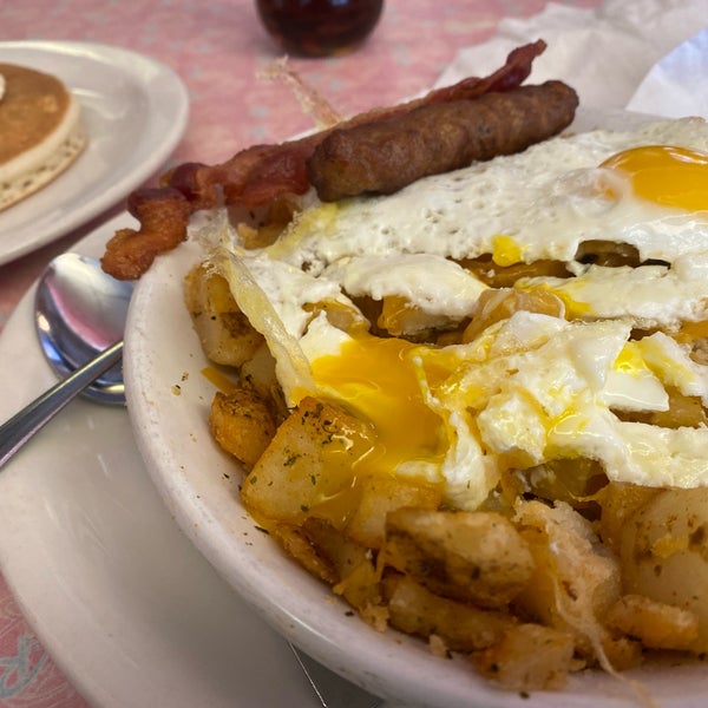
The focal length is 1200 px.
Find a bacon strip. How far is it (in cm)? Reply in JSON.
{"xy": [264, 175], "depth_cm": 36.9}
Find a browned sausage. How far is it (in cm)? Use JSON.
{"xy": [438, 141], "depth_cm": 36.0}
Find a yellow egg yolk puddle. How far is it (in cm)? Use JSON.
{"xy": [385, 399], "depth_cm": 29.3}
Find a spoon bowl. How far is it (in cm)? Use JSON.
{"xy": [82, 320], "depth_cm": 38.1}
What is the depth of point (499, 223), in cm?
33.8
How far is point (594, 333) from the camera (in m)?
0.296
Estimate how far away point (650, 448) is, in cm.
28.6
